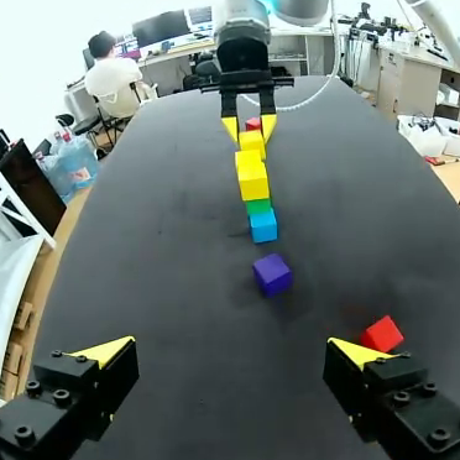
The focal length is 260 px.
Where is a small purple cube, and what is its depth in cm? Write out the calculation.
Pixel: (271, 271)
Opposite edges: (265, 258), (281, 291)
Span in pixels = sqrt((281 - 265)^2 + (291 - 258)^2) = 37 px
Actual span ≈ 4.0 cm
Depth = focal length * actual span / span in pixels = 260 * 4.0 / 37 = 28.1 cm
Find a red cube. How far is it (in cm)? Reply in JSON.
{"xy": [381, 336], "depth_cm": 20.3}
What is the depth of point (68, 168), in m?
1.757
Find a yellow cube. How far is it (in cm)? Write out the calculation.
Pixel: (255, 188)
Opposite edges: (251, 165), (256, 199)
Span in pixels = sqrt((256 - 251)^2 + (199 - 165)^2) = 34 px
Actual span ≈ 3.9 cm
Depth = focal length * actual span / span in pixels = 260 * 3.9 / 34 = 29.8 cm
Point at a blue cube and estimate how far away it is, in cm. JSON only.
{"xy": [262, 223], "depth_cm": 31.0}
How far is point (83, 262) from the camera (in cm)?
35.8
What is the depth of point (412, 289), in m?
0.252
